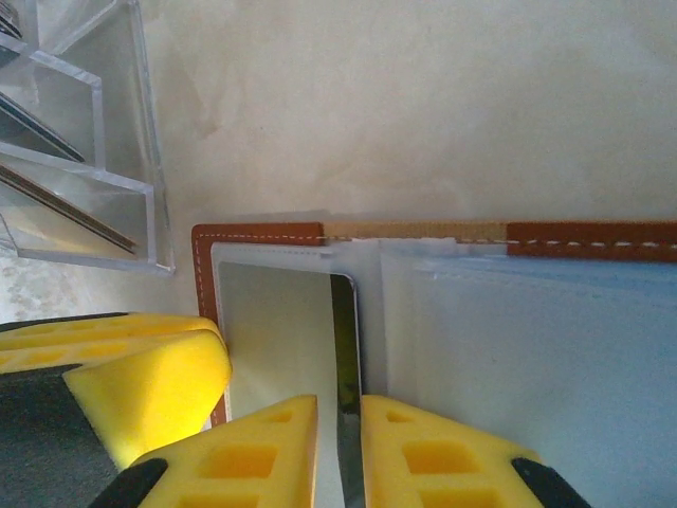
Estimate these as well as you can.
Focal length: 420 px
What's the spatial distance between the thin dark strip at column 344, row 339 and the spot at pixel column 433, row 393? Looks like 2.3 cm.
What's the spatial distance between the wider lined panel at column 529, row 360 and the spot at pixel column 537, row 286? Looks like 1.3 cm.
What's the spatial distance between the spot at pixel column 367, row 302 and the spot at pixel column 546, row 30? Looks like 5.8 cm.
What's the spatial distance between the spot at pixel column 451, row 218 and the spot at pixel column 565, row 71? Looks like 3.0 cm.
What depth would a depth sensor at the camera report for the thin dark strip at column 344, row 339? Close to 9.6 cm.
Looking at this photo, what's the depth of the wider lined panel at column 529, row 360? 7.0 cm, roughly.
